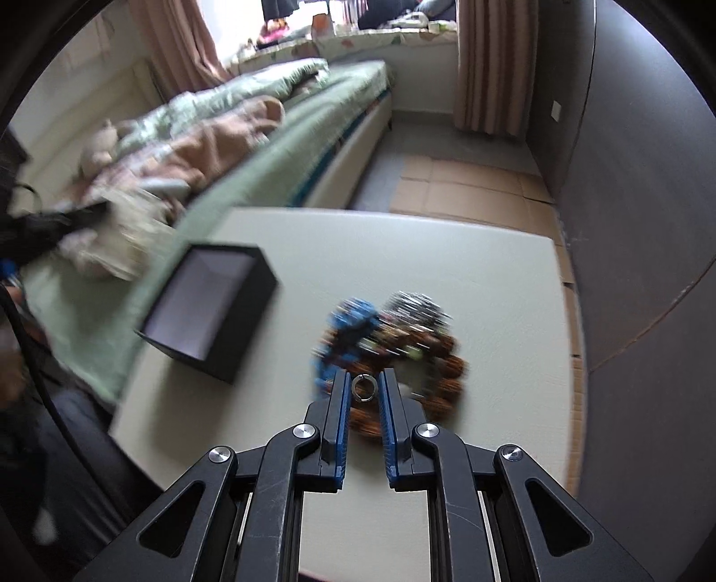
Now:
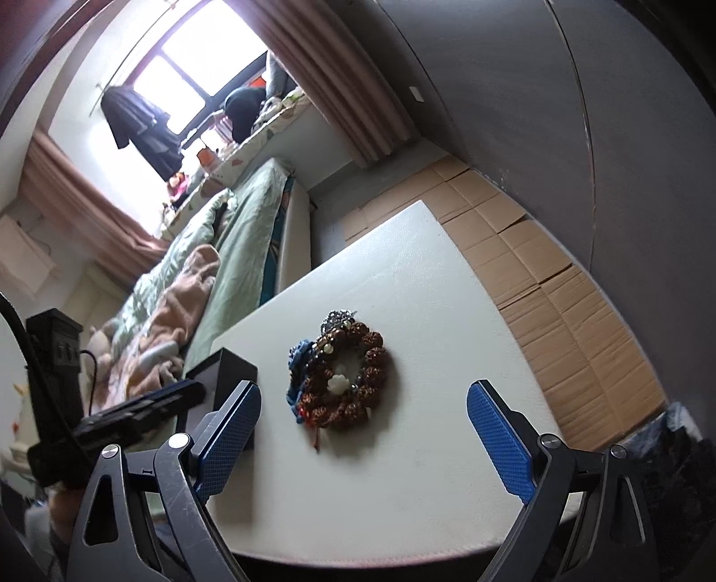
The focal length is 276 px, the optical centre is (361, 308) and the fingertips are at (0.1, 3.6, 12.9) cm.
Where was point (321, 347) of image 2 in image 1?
[396, 337]
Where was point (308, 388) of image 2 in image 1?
[351, 367]
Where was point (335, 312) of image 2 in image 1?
[429, 303]
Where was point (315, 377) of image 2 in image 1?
[368, 361]
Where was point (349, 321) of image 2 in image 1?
[441, 328]
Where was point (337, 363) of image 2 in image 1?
[399, 361]
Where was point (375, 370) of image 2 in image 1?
[444, 405]
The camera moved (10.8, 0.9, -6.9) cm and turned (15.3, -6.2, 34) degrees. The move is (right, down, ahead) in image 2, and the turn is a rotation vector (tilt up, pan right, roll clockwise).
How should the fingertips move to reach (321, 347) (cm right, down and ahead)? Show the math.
Match in image 1: (396, 337)
Lens distortion: small
Without the rotation = (396, 337) rotated by (-15.3, 6.2, -34) degrees = (462, 376)
Parallax in x = 462 − 321 = 141 px
Pixels from centre = 462 − 361 = 101 px
Depth = (focal length × move right − pixels from centre × move ahead) ÷ parallax = (276 × 10.8 − 101 × (-6.9)) ÷ 141 = (2980.8 − (-696.9)) ÷ 141 = 3677.7 ÷ 141 = 26.1 cm
Right of the camera = (x − centre x) × depth ÷ focal length = (321 − 361) × 26.1 ÷ 276 = -3.8 cm
Down from the camera = (y − centre y) × depth ÷ focal length = (347 − 308) × 26.1 ÷ 276 = 3.7 cm
From the fingertips = (right, down, depth) − fingertips = (-3.8, 3.7, 26.1) − (0.1, 3.6, 12.9) = (-3.9, 0.1, 13.2) cm
Between the fingers? no
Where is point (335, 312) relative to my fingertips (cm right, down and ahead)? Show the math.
Match in image 1: (429, 303)
Lens distortion: small
Without the rotation = (429, 303) rotated by (-15.3, 6.2, -34) degrees = (468, 326)
Parallax in x = 468 − 335 = 133 px
Pixels from centre = 468 − 361 = 107 px
Depth = (focal length × move right − pixels from centre × move ahead) ÷ parallax = (276 × 10.8 − 107 × (-6.9)) ÷ 133 = (2980.8 − (-738.3)) ÷ 133 = 3719.1 ÷ 133 = 28.0 cm
Right of the camera = (x − centre x) × depth ÷ focal length = (335 − 361) × 28.0 ÷ 276 = -2.6 cm
Down from the camera = (y − centre y) × depth ÷ focal length = (312 − 308) × 28.0 ÷ 276 = 0.4 cm
From the fingertips = (right, down, depth) − fingertips = (-2.6, 0.4, 28.0) − (0.1, 3.6, 12.9) = (-2.7, -3.2, 15.1) cm
Between the fingers? no
